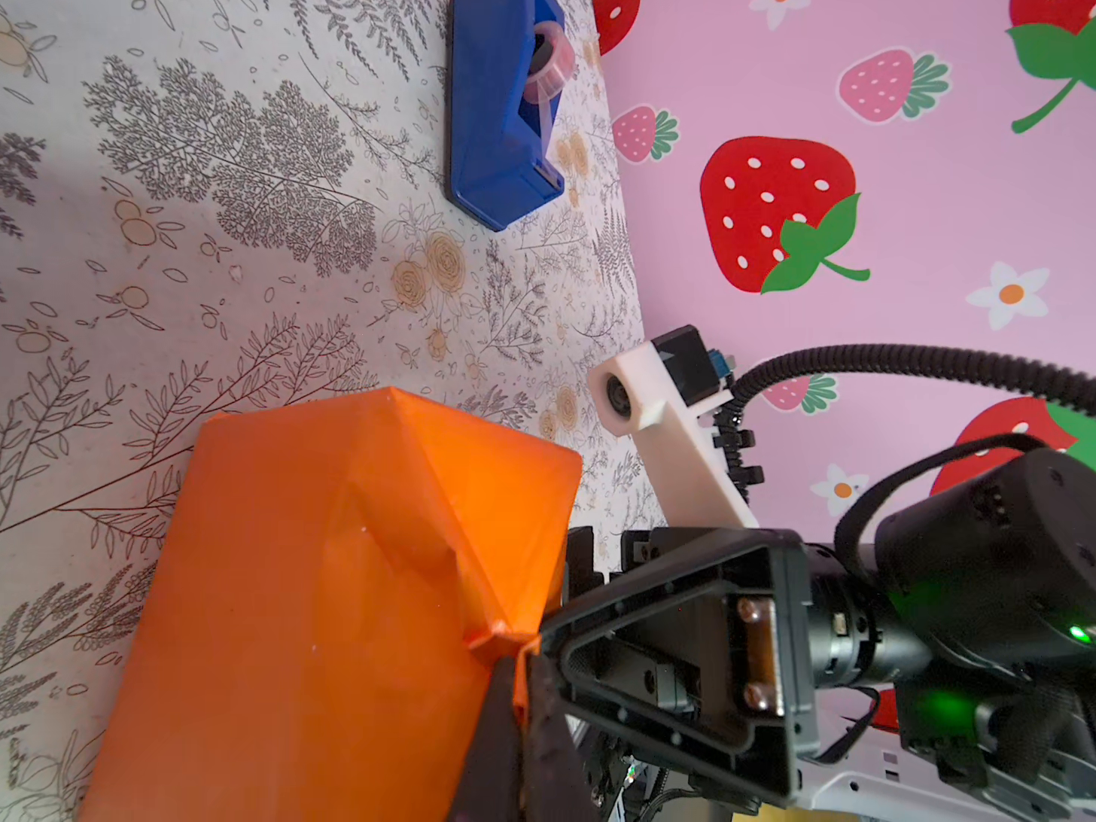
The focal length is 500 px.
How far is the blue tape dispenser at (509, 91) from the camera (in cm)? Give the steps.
Real size ≈ 7.9 cm
Edge pixels: (449, 90), (561, 92)
Size in pixels = sqrt((561 - 449)^2 + (92 - 90)^2) = 112 px
Depth = focal length * real size / size in pixels = 500 * 7.9 / 112 = 35.3 cm
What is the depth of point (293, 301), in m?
0.25
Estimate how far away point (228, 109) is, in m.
0.23
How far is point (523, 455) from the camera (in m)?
0.13
